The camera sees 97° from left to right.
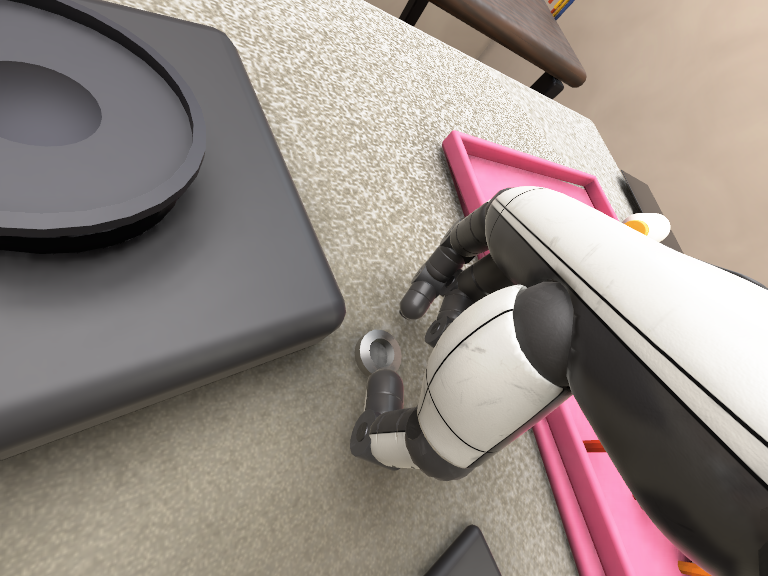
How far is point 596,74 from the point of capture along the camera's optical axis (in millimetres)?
1774

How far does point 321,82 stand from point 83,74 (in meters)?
0.236

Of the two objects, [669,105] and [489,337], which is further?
[669,105]

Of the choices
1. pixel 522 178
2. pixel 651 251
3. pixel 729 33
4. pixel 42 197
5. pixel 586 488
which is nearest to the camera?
pixel 651 251

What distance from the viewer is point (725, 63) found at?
1384 mm

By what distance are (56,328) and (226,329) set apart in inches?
2.18

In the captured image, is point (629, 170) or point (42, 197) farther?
point (629, 170)

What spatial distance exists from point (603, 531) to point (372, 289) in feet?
0.843

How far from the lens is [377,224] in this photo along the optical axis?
0.296 metres

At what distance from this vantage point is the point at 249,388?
0.191 m

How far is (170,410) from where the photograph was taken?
16.9 centimetres

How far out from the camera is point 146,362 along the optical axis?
0.131 meters

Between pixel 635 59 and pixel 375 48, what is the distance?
191.4cm

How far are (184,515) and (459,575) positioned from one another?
0.520 ft

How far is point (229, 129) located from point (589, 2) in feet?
8.004

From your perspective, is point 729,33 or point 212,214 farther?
point 729,33

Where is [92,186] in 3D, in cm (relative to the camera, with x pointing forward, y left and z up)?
(12.1, 10.5, 3.6)

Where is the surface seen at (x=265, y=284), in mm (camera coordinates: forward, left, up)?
(167, 59, 2)

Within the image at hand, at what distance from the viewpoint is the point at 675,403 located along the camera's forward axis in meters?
0.064

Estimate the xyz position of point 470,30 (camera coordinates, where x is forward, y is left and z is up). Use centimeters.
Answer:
(217.7, -55.8, 166.2)

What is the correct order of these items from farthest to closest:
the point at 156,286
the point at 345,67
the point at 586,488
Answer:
the point at 345,67
the point at 586,488
the point at 156,286

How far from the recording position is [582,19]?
5.966 feet

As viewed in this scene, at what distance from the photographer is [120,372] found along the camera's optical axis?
12.5cm
